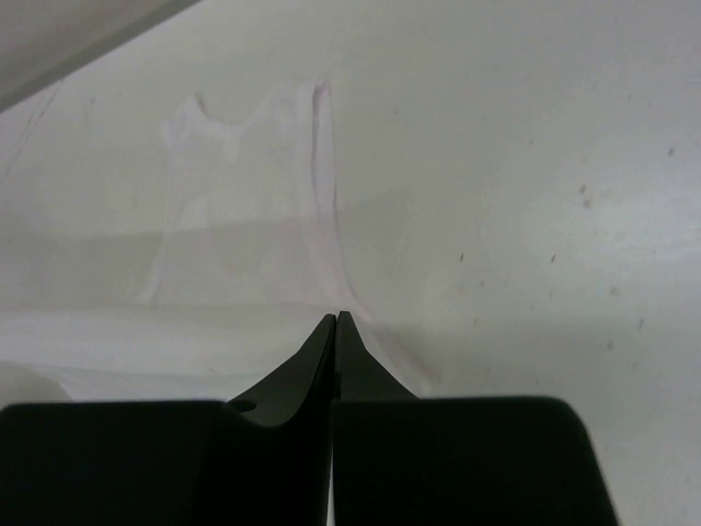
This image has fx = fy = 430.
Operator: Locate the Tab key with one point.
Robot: No Tab key visible
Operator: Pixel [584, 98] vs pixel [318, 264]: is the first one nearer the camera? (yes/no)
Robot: Yes
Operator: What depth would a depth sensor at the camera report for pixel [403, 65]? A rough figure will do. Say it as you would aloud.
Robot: Two hundred ninety-six millimetres
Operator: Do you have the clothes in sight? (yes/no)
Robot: Yes
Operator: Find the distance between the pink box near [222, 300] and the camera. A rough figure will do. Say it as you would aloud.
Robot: Pink box not visible
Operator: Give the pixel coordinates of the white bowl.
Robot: Not in this picture
